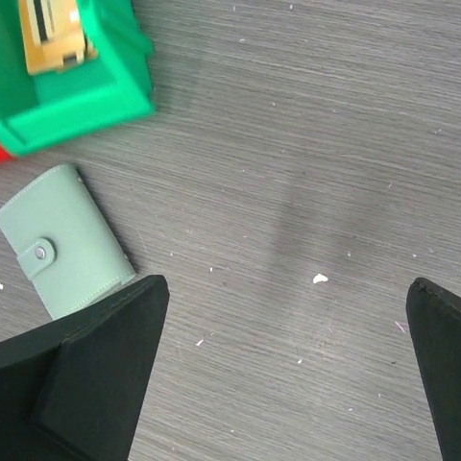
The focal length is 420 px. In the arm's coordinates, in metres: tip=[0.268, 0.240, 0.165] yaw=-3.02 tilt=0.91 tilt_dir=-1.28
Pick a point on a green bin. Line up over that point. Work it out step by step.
Green bin: at (35, 110)
Where the gripper would land: (331, 264)
Offset right in the image ≈ -0.199 m
Offset up in the image ≈ 0.107 m
Image right, in the arm's axes = (cos(yaw), sin(yaw)) = (cos(-3.02), sin(-3.02)) = (-0.993, -0.121)
Image up, in the arm's axes = (-sin(yaw), cos(yaw)) = (0.121, -0.993)
Move = offset right × image right + offset up × image up = -0.199 × (-0.993, -0.121) + 0.107 × (0.121, -0.993) = (0.211, -0.082) m
New position = tip + move = (0.268, 0.240) + (0.211, -0.082) = (0.479, 0.158) m
Distance to move = √(0.211² + (-0.082)²) = 0.226 m
Lined up before the move (within 0.02 m)? 0.226 ≥ 0.02, so no
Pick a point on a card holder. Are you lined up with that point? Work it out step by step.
Card holder: at (71, 259)
Where the gripper would land: (331, 264)
Offset right in the image ≈ -0.196 m
Offset up in the image ≈ 0.003 m
Image right, in the arm's axes = (cos(yaw), sin(yaw)) = (cos(-3.02), sin(-3.02)) = (-0.993, -0.121)
Image up, in the arm's axes = (-sin(yaw), cos(yaw)) = (0.121, -0.993)
Move = offset right × image right + offset up × image up = -0.196 × (-0.993, -0.121) + 0.003 × (0.121, -0.993) = (0.195, 0.021) m
New position = tip + move = (0.268, 0.240) + (0.195, 0.021) = (0.463, 0.261) m
Distance to move = √(0.195² + 0.021²) = 0.196 m
Lined up (within 0.02 m)? 0.196 ≥ 0.02, so no
